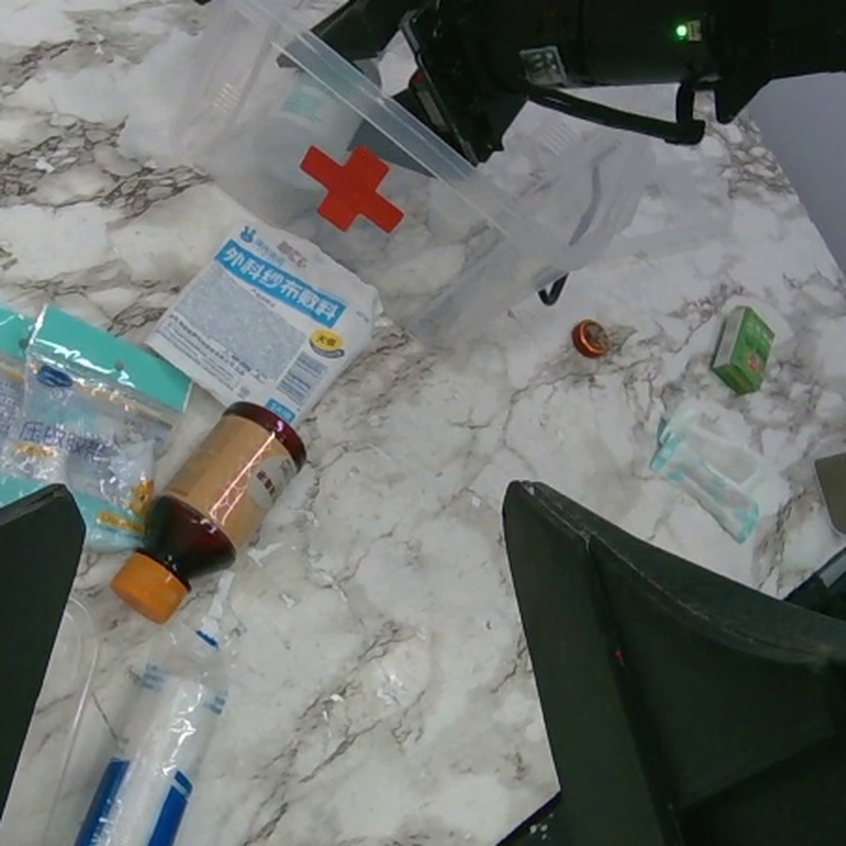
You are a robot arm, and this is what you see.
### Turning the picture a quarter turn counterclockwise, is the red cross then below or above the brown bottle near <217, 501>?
Above

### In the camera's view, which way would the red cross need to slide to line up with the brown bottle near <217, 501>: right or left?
Left

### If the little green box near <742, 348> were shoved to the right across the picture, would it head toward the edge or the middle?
The edge

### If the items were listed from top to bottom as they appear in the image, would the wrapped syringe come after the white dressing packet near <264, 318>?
Yes

